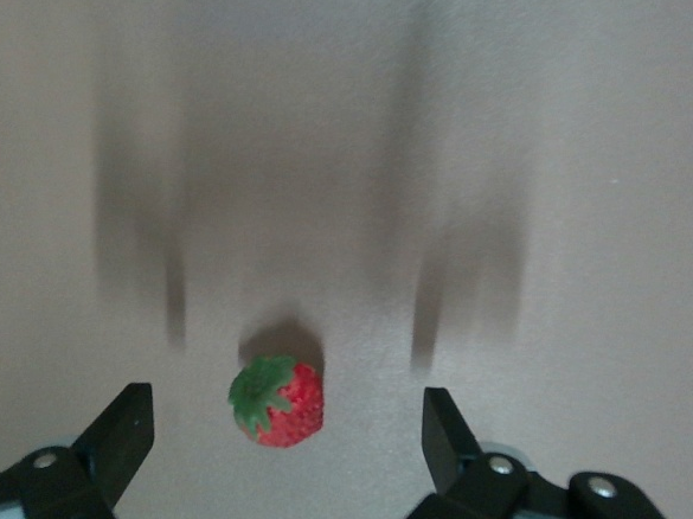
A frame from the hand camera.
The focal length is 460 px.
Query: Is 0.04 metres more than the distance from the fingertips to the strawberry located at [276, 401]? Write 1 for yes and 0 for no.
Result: 1
